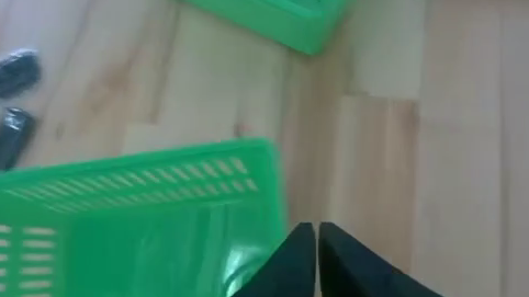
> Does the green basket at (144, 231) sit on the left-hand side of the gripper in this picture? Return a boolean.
True
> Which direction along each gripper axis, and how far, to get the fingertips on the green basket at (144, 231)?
Left by 9.3 cm; down by 4.4 cm; forward by 8.3 cm
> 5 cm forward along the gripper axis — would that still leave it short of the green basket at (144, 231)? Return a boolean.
True
